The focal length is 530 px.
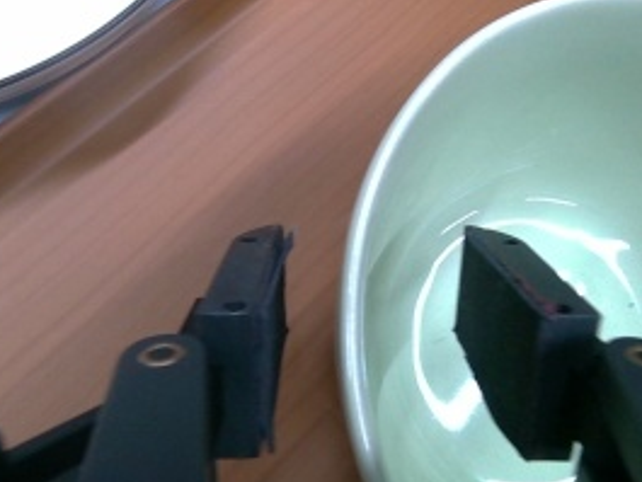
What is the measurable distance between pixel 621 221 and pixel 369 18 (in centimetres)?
9.3

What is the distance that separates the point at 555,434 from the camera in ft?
0.249

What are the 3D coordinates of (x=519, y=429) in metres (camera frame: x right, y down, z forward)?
(0.030, 0.029, 0.079)

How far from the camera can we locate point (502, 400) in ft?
0.278

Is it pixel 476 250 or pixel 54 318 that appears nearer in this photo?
pixel 476 250

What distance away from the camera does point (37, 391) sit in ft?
0.393

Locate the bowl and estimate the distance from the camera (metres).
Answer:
(631, 182), 0.132 metres

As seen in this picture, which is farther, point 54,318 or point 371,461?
point 54,318

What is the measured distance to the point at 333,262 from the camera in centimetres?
13.9

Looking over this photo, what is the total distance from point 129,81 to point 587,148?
118mm

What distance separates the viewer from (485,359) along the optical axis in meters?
0.090

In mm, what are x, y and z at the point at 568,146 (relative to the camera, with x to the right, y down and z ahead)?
(61, -23, 129)

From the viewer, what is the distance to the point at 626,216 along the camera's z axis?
138 mm

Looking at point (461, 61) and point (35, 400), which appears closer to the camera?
point (461, 61)

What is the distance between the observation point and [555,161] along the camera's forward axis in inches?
5.22

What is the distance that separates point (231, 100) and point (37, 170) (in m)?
0.053

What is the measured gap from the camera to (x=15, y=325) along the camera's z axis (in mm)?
122

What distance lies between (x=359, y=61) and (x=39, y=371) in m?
0.118
